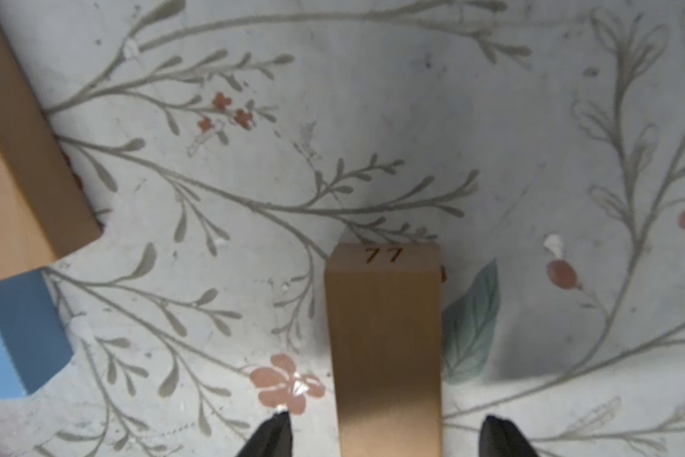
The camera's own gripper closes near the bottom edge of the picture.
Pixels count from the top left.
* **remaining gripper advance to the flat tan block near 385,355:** 0.6 cm
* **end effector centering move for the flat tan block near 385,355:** left by 0.2 cm, then up by 1.9 cm
